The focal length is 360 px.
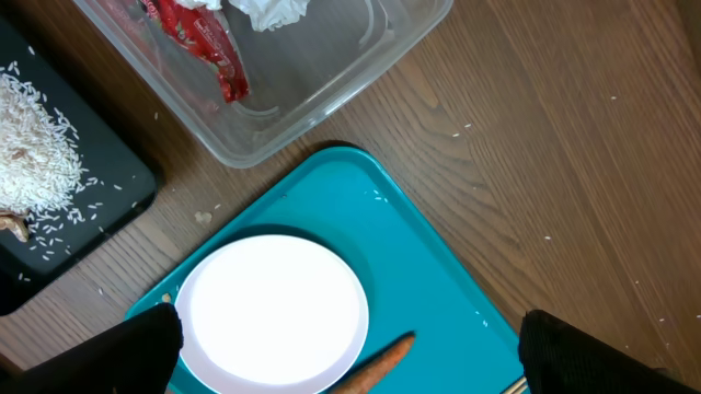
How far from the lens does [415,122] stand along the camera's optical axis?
343 mm

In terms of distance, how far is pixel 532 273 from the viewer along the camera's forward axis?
0.405 metres

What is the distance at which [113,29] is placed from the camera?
0.658 ft

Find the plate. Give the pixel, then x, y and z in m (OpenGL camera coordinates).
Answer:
(272, 312), at (-0.080, -0.114, -0.356)

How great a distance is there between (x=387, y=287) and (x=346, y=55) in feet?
0.766

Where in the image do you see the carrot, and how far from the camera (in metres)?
(379, 364), 0.382 metres

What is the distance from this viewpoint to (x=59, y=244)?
0.317 metres

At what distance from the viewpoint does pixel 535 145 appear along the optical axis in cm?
36.7

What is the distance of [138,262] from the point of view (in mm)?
334

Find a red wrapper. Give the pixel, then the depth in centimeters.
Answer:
(203, 44), 26.2 centimeters

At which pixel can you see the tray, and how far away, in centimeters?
[438,263], 37.9 centimeters

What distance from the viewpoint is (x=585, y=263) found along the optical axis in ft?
1.354

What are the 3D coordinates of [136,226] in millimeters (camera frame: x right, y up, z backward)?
(-199, -25, -326)

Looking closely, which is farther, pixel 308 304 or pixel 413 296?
pixel 413 296

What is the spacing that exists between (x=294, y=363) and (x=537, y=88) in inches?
14.86

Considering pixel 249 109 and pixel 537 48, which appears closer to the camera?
pixel 249 109

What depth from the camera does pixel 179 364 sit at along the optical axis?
14.00 inches

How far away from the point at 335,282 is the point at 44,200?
0.267 meters

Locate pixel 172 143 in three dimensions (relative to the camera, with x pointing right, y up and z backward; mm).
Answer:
(-159, 48, -313)

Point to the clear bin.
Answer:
(330,76)

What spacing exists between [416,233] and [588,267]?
0.729 feet
